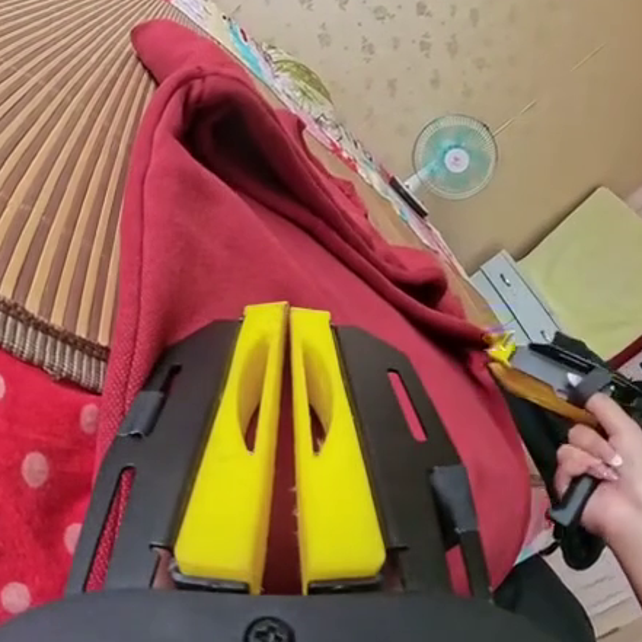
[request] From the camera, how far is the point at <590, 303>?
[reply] 2.41 meters
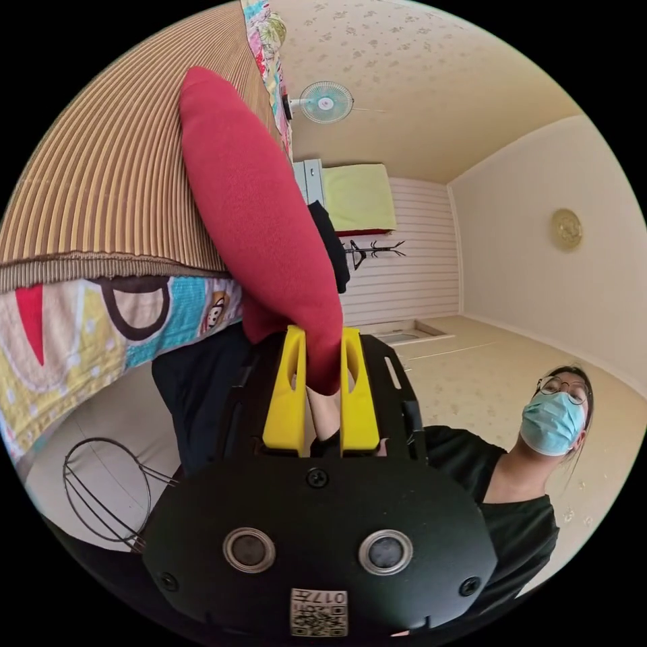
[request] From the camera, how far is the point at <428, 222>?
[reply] 2.58 meters
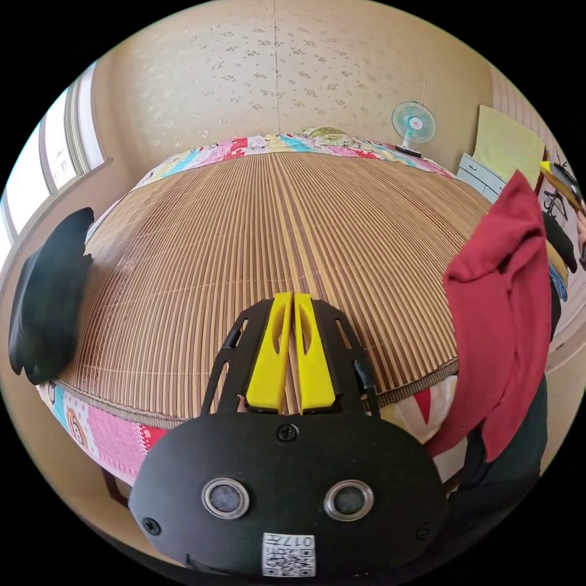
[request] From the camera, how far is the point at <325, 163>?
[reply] 0.53 meters
